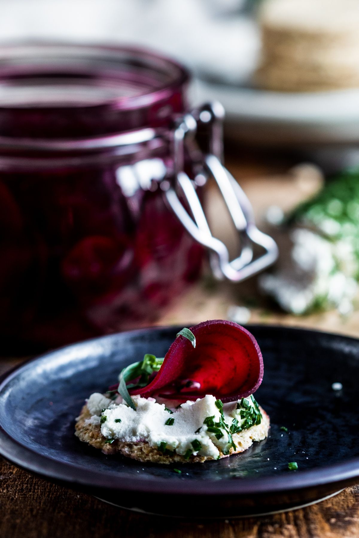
[request] Between the jar metal clasp at (x=229, y=197) and the red beet slice at (x=209, y=365), what's the distance?
[reply] About 100 millimetres, straight-line.
[request] Which one's further back, the white cheese at (x=168, y=432) or the jar metal clasp at (x=229, y=197)?
[reply] The jar metal clasp sits farther back.
[request] Length of the straight line joining the white cheese at (x=168, y=432) and the green herb sprig at (x=138, y=373)?
[reply] roughly 26 millimetres
[request] Let me know the depth of the green herb sprig at (x=138, y=373).
[reply] About 276 millimetres from the camera.
